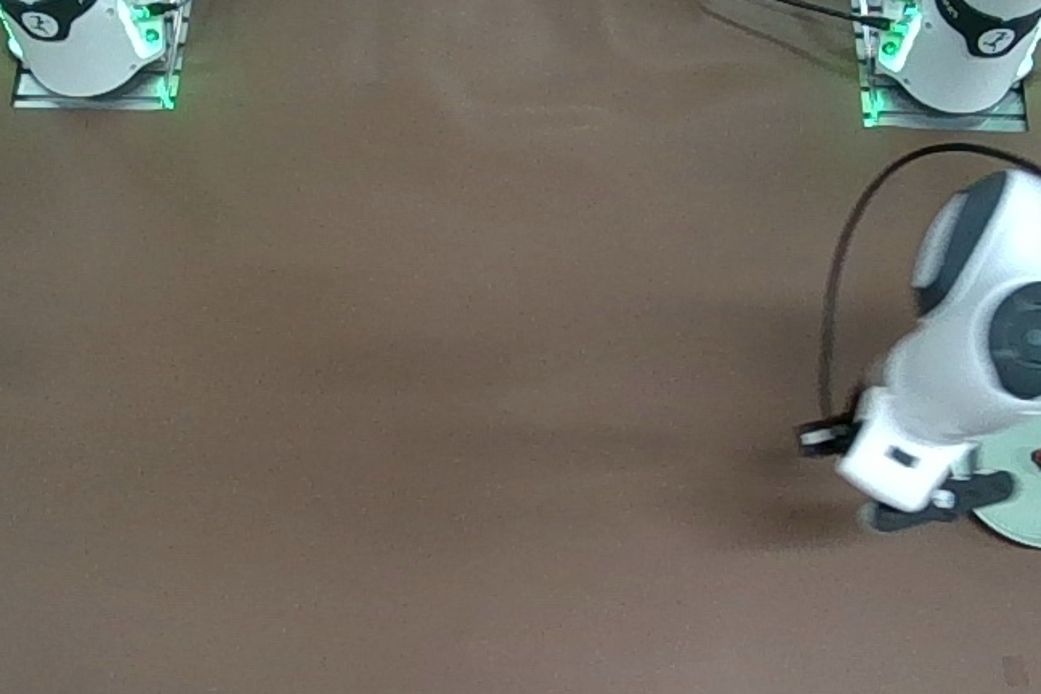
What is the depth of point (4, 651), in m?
1.047
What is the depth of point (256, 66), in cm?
127.2
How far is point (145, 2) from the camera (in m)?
1.256
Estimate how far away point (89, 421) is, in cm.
112.5
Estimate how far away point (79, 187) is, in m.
1.216
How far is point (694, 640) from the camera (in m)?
1.050
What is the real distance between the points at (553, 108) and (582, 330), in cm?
28.7
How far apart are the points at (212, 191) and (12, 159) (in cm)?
24.4
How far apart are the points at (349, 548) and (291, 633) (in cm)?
10.3
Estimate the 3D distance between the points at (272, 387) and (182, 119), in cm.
36.8
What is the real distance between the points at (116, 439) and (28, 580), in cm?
17.0
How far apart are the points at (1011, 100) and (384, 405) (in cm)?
83.0
